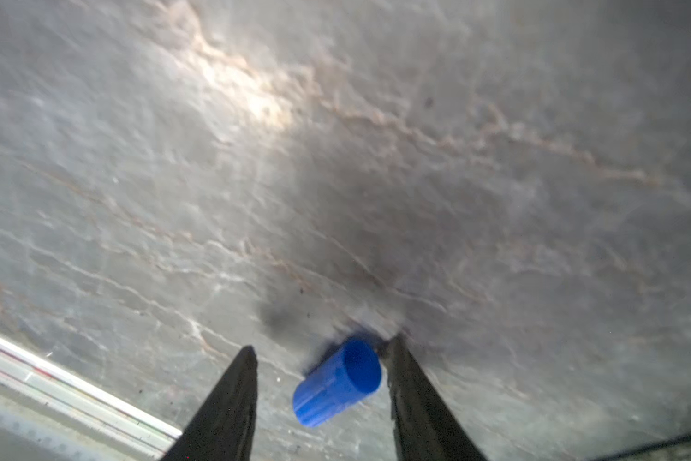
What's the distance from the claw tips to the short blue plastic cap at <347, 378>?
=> About 1.0 cm.
